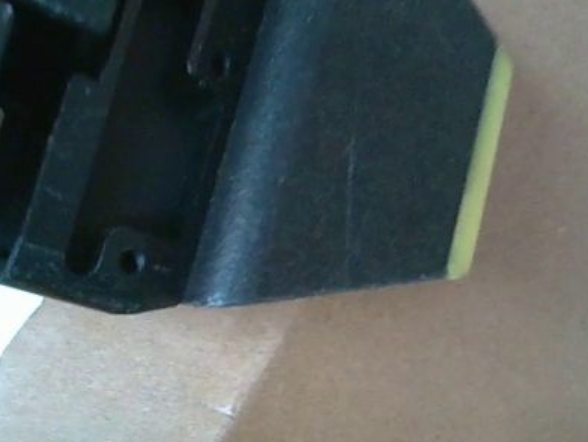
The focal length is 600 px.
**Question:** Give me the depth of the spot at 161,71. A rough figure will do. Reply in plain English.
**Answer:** 7 cm, roughly.

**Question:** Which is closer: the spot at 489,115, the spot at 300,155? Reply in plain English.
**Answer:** The nearer one is the spot at 300,155.

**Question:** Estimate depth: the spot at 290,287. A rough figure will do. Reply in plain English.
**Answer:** Looks like 7 cm.

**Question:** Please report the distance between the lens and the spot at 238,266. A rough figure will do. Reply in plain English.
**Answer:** 7 cm.

